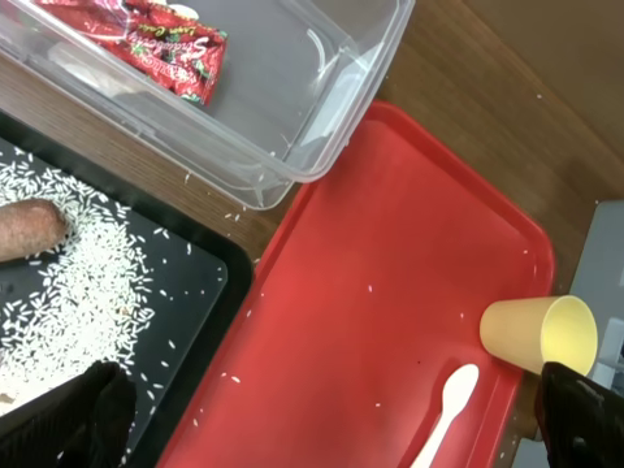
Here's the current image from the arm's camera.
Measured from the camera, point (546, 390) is 88 mm away.
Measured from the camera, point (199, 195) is 331 mm away.
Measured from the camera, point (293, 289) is 352 mm away.
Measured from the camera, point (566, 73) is 480 mm away.
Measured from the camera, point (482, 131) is 452 mm away.
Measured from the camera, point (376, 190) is 390 mm away.
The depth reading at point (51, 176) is 294 mm.
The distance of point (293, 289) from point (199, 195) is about 106 mm.
